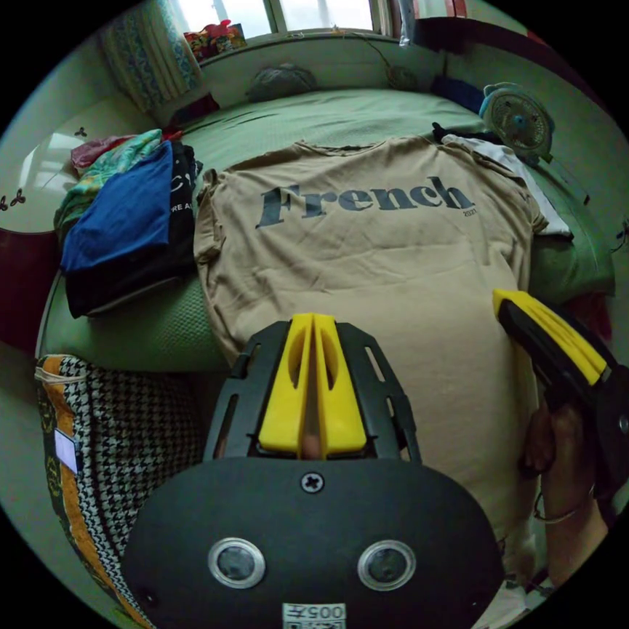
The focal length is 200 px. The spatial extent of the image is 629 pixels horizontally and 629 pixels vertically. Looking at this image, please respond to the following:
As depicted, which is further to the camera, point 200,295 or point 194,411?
point 194,411

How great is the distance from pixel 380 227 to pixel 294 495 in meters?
0.42

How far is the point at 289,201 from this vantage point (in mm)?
430

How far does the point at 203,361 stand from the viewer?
0.40 m

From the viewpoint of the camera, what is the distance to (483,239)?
32.7cm

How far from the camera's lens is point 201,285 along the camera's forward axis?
14.89 inches

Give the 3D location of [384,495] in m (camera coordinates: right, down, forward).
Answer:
(0.020, 0.050, 0.040)

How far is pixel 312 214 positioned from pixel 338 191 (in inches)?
3.99

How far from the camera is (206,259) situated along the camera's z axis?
39.0cm

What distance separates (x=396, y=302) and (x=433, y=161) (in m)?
0.51

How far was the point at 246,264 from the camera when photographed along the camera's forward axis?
0.39 metres

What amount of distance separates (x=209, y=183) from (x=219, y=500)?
64.2cm

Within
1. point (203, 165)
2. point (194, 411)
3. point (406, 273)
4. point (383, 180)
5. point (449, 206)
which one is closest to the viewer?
point (406, 273)

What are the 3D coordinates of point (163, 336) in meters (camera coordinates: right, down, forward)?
(-0.334, 0.043, 0.376)

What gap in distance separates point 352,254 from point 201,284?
0.30 metres

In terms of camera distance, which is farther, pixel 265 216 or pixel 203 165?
pixel 203 165

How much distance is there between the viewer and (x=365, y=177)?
441 mm

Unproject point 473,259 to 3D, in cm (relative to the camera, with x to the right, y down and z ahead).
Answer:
(30.3, -11.1, 31.6)

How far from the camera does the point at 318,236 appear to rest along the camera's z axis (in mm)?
382

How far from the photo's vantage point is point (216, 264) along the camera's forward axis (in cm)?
39.7

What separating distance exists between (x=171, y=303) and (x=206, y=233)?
17.5 centimetres

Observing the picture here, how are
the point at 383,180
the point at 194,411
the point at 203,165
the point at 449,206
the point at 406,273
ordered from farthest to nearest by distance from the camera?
the point at 194,411, the point at 203,165, the point at 383,180, the point at 449,206, the point at 406,273
